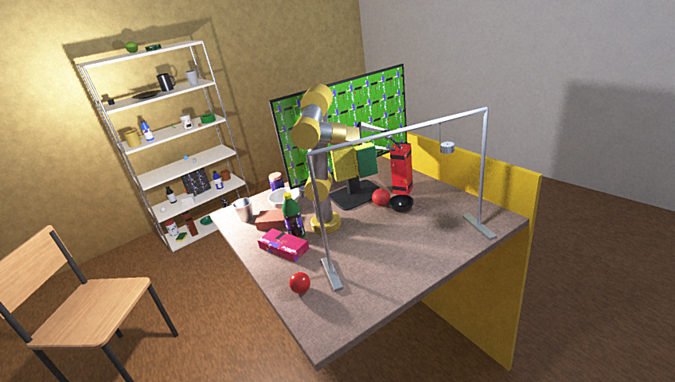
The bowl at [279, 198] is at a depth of 164 centimeters.
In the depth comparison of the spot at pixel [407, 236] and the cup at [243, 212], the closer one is the spot at pixel [407, 236].
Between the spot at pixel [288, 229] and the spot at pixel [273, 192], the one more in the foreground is the spot at pixel [288, 229].
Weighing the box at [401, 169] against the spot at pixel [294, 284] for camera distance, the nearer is the spot at pixel [294, 284].
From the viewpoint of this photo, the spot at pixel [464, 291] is 177 centimeters away.
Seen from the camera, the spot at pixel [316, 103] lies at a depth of 113 centimeters.
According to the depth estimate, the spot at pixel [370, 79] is 141 centimeters from the camera.
